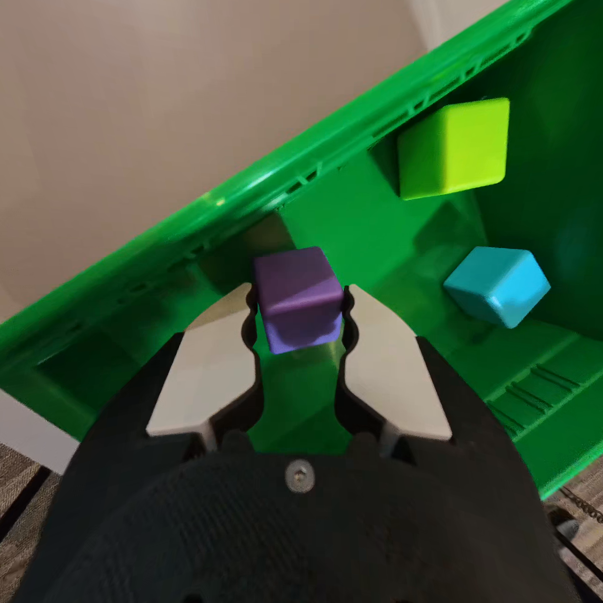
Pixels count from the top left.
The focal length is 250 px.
i need the depth for the purple cube at x=297, y=295
Use cm. No need to be exact.
12 cm
please estimate depth for the light blue cube at x=497, y=285
Use cm. No need to be exact.
17 cm
What's the length of the vector from the green bin at x=359, y=235 to the light blue cube at x=497, y=285 in cm? No need to be exact.
10 cm
